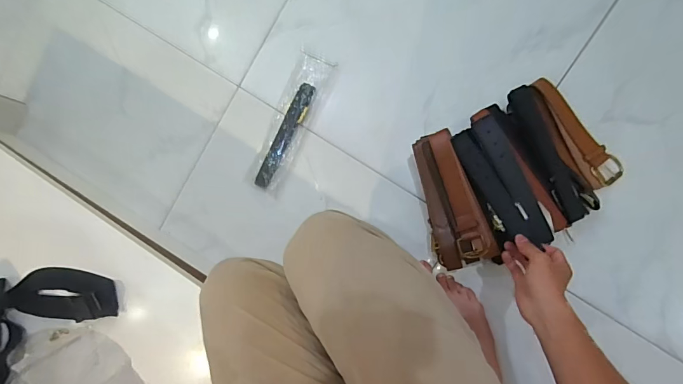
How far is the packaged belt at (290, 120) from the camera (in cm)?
82.3
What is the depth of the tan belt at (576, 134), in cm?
71.9
